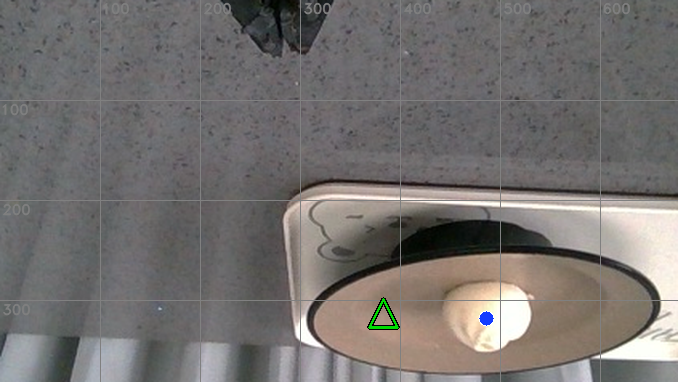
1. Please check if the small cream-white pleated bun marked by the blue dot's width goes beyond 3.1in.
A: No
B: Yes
A
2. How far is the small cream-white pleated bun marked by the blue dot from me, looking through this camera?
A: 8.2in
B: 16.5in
B
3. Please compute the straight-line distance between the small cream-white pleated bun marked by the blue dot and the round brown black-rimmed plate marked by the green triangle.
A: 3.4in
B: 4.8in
A
